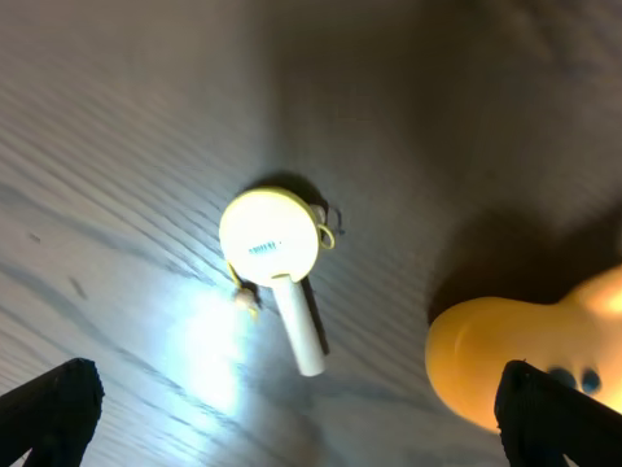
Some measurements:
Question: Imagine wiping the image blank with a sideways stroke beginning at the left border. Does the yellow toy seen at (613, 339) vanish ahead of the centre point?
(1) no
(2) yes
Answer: (1)

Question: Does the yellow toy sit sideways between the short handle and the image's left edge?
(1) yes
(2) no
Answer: (2)

